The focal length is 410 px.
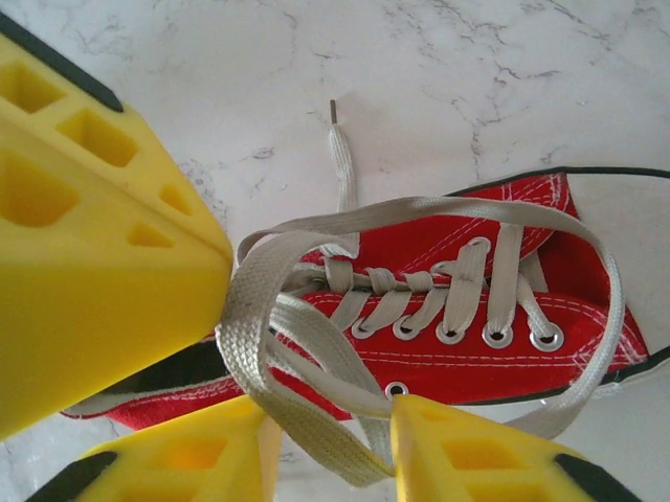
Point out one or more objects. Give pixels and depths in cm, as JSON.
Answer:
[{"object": "metal eyelets", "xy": [496, 337], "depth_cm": 14.2}, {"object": "small aglet", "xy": [333, 109], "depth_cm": 23.6}]

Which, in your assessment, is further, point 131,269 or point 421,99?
point 421,99

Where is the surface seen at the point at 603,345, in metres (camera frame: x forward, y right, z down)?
(0.124, 0.082, 0.028)

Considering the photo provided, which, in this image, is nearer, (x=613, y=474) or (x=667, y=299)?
(x=667, y=299)

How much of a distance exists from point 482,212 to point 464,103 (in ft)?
0.278

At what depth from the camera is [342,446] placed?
85 mm

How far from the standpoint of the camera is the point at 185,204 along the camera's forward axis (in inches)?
2.66

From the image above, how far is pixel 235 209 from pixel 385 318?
0.133 metres

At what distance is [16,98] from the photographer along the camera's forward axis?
64 millimetres

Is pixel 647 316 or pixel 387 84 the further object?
pixel 387 84

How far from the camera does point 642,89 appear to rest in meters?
0.187

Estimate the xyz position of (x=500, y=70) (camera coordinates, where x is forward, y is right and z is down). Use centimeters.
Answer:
(21.1, 8.6, -9.5)

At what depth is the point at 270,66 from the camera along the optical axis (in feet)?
0.854

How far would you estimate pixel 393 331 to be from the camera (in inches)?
5.60

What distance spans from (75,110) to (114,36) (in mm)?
322

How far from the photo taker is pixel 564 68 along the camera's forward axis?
0.201 metres

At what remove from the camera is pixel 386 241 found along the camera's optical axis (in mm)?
170

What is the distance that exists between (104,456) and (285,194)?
0.179m
